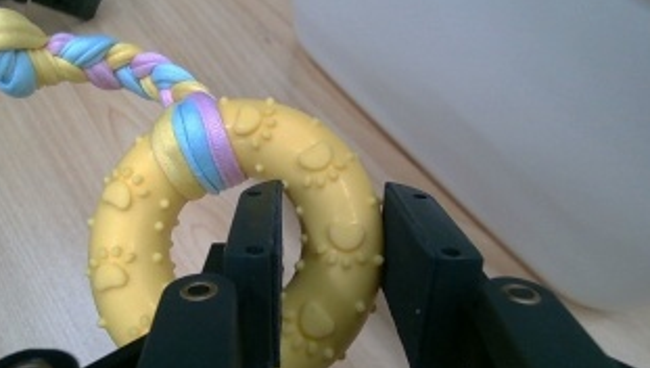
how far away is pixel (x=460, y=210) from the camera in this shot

24.3 cm

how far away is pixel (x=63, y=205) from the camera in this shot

23.8 cm

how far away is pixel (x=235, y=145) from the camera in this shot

10.3 cm

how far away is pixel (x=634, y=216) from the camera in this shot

14.8 cm

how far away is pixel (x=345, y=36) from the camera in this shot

21.4 cm

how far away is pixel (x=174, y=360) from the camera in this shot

5.4 cm

